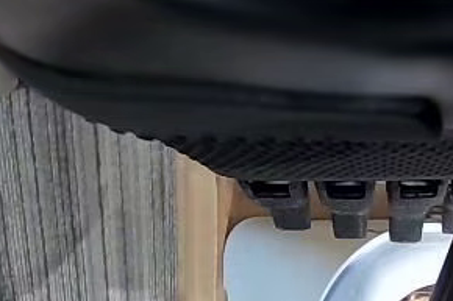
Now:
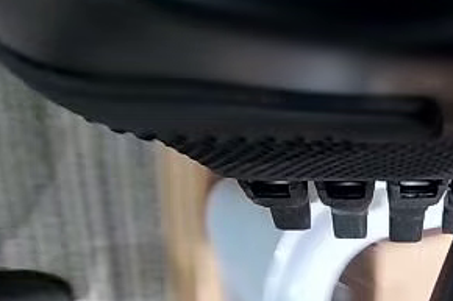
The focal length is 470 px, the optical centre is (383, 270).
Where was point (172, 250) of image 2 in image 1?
[186, 300]
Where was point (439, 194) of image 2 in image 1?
on the gripper
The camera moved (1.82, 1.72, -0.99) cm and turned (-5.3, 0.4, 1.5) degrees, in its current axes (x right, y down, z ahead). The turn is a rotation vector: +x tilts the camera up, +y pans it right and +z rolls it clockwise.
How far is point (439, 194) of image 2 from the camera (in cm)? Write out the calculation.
Match in image 1: it moves with the camera, so can't triangulate
Depth: about 13.7 cm
